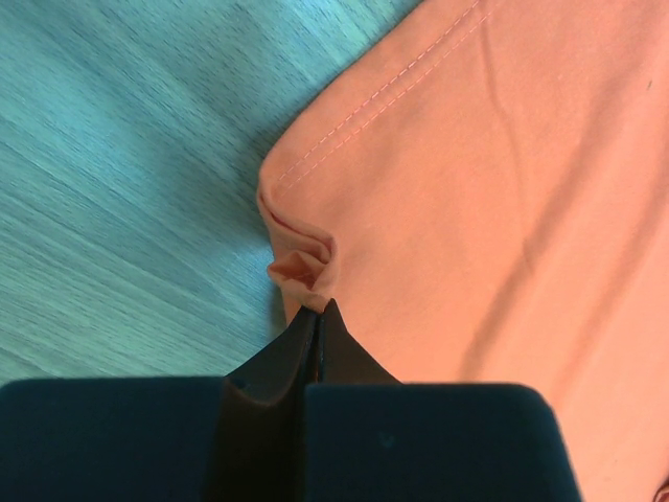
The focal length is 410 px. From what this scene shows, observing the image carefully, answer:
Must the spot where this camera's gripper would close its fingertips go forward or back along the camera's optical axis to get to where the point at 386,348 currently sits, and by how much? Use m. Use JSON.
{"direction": "forward", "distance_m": 0.058}

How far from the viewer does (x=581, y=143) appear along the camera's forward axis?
6.90 inches

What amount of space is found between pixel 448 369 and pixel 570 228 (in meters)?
0.096

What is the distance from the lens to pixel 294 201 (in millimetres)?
158

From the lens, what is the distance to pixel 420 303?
19.8cm

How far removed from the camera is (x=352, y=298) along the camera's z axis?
0.613 feet

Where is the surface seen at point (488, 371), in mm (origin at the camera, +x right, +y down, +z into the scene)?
(87, 66, 234)

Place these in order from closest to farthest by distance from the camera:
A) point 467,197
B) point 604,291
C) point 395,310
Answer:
point 467,197 < point 395,310 < point 604,291

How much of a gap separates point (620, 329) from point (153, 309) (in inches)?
10.27

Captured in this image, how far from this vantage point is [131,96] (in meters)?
0.128

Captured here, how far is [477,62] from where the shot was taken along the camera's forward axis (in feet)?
0.485

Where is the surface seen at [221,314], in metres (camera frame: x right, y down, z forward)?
(-0.050, 0.025, 0.175)

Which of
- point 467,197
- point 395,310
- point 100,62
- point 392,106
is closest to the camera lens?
point 100,62

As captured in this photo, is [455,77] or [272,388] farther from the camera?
[455,77]

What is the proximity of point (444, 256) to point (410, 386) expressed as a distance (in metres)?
0.161

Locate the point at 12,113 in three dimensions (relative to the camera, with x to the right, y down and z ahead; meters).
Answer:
(-0.099, -0.043, 0.123)

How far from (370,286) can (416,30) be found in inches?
4.03

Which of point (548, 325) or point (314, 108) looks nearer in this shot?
point (314, 108)

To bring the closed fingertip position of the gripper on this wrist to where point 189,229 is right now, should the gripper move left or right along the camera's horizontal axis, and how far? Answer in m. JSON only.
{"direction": "left", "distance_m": 0.050}

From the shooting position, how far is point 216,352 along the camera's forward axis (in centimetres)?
18.4

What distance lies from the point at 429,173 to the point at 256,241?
0.074 meters

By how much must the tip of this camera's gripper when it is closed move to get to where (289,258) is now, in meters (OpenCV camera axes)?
(-0.012, -0.015, 0.001)

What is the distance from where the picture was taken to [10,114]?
123 mm

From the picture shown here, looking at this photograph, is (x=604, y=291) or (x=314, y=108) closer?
(x=314, y=108)

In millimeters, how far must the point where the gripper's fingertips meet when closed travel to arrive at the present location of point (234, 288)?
43

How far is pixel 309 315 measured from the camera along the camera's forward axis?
0.124 meters

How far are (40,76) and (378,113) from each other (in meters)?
0.107
